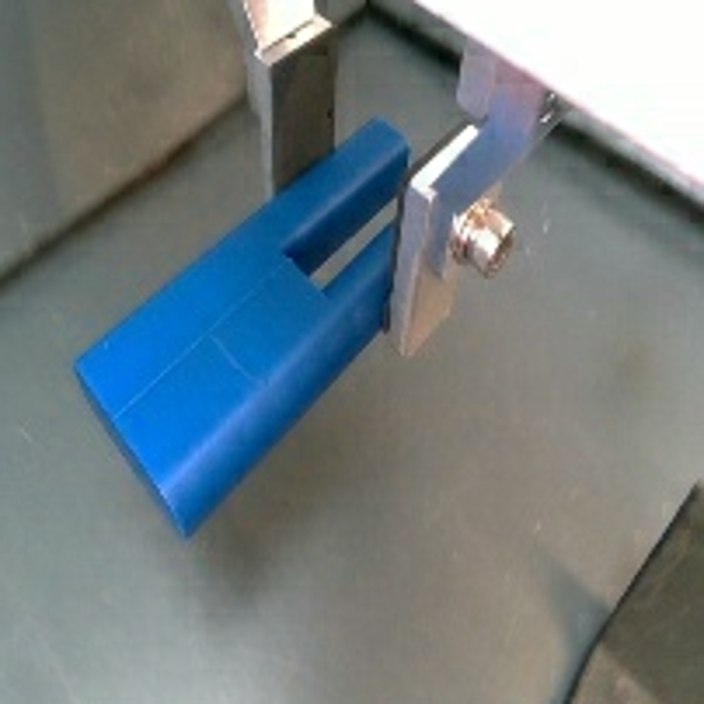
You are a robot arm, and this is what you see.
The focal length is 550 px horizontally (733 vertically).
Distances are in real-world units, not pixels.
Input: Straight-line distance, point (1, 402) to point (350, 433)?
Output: 11.7 cm
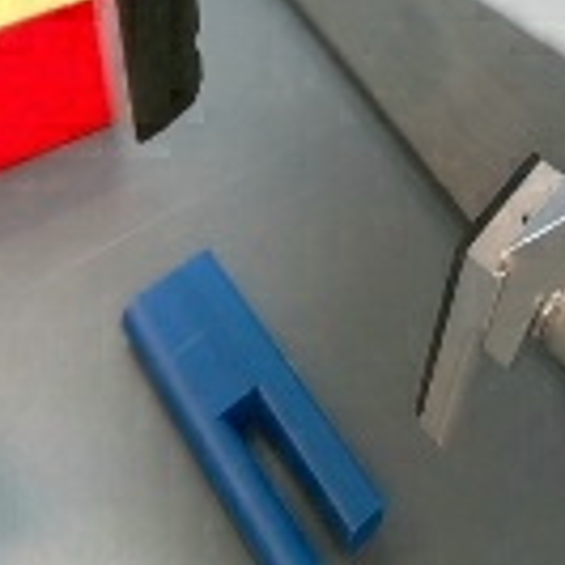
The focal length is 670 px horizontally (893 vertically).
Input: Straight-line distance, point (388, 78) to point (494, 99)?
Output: 5.3 cm
